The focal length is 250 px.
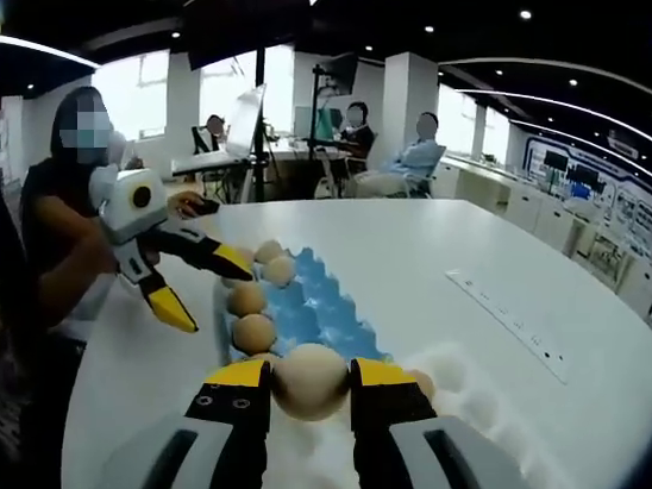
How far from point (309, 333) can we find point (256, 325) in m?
0.061

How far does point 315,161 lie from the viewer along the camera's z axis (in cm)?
220.6

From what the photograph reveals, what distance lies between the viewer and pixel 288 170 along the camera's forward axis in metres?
2.263

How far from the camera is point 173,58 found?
2853 mm

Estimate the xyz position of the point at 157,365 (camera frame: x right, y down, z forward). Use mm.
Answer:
(-177, 131, 199)

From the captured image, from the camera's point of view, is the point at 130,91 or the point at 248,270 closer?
the point at 248,270

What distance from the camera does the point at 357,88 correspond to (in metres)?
4.161

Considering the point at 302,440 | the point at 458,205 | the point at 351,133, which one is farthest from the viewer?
the point at 351,133

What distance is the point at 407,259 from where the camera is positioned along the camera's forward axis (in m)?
0.463

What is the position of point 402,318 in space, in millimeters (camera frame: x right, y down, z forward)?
(104, 99, 315)

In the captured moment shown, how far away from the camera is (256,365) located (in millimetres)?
95

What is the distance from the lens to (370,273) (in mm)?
412

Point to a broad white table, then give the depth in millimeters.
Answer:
(484, 257), 500 millimeters

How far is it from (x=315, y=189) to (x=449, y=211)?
1737 millimetres

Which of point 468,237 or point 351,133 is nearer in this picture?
point 468,237

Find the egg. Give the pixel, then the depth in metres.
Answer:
(311, 381), 0.093 metres

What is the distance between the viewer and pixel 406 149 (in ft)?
6.764

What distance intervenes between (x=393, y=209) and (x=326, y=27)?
158.90 inches

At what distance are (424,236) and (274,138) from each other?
3026 millimetres
